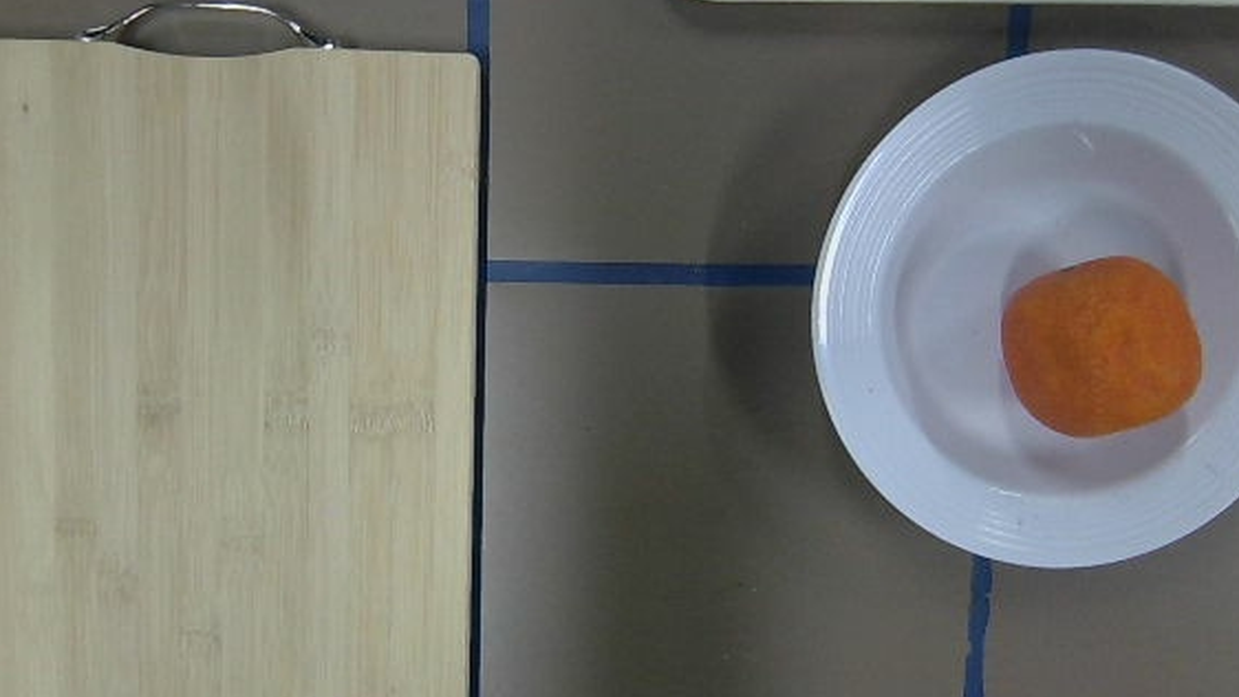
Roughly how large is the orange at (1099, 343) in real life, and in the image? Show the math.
Real span ≈ 6.9 cm
Opposite edges: (1073, 265), (1128, 428)
Apparent span = sqrt((1128 - 1073)^2 + (428 - 265)^2) = 172 px
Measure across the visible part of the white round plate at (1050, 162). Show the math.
Real span ≈ 21.9 cm
Opposite edges: (1040, 54), (1040, 565)
Apparent span = 565 - 54 = 511 px
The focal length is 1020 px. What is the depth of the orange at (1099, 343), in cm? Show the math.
Depth = focal length * real span / apparent span = 1020 * 6.9 / 172 = 40.9 cm
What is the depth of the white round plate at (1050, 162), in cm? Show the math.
Depth = focal length * real span / apparent span = 1020 * 21.9 / 511 = 43.7 cm
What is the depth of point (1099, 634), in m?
0.482
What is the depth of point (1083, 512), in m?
0.449
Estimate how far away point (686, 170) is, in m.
0.457
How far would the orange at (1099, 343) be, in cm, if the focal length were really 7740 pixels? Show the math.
Depth = focal length * real span / apparent span = 7740 * 6.9 / 172 = 310.5 cm
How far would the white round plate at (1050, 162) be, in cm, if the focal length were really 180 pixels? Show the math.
Depth = focal length * real span / apparent span = 180 * 21.9 / 511 = 7.7 cm
